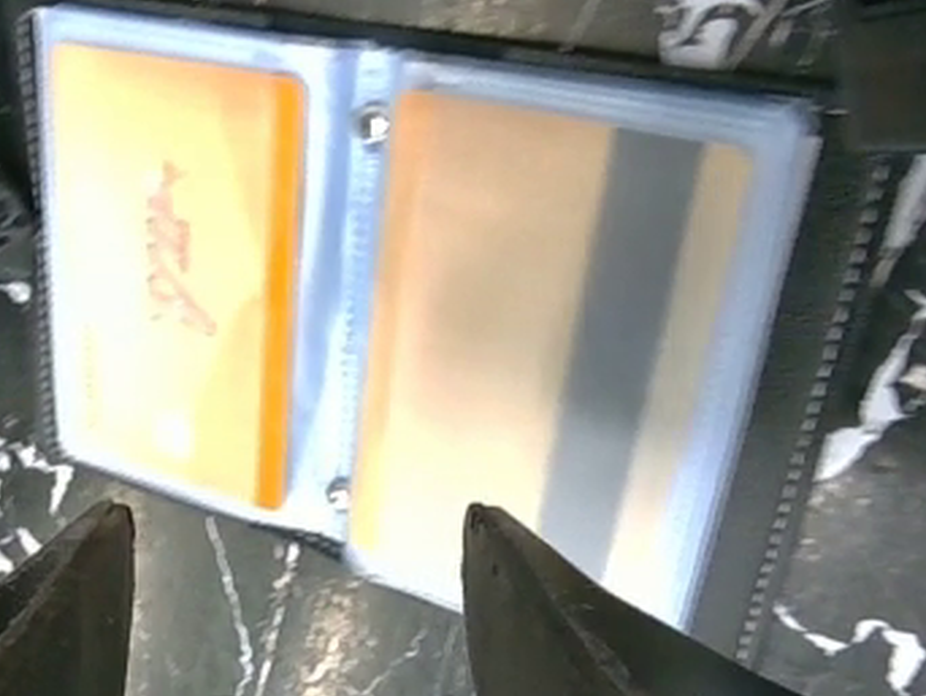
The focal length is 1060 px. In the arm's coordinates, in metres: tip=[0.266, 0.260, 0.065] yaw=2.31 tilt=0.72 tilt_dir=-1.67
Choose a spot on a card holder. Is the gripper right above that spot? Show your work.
Card holder: at (372, 285)
Where the gripper would land: (454, 415)
Offset right in the picture ≈ -0.017 m
Offset up in the picture ≈ 0.022 m
Picture right, in the arm's axes = (cos(yaw), sin(yaw)) = (cos(2.31), sin(2.31)) = (-0.674, 0.739)
Picture up, in the arm's axes = (-sin(yaw), cos(yaw)) = (-0.739, -0.674)
Move = offset right · picture right + offset up · picture up = -0.017 · (-0.674, 0.739) + 0.022 · (-0.739, -0.674) = (-0.005, -0.027) m
New position = tip + move = (0.266, 0.260) + (-0.005, -0.027) = (0.261, 0.233) m
Distance to move = √((-0.005)² + (-0.027)²) = 0.027 m
Lined up (within 0.02 m)? 0.027 ≥ 0.02, so no
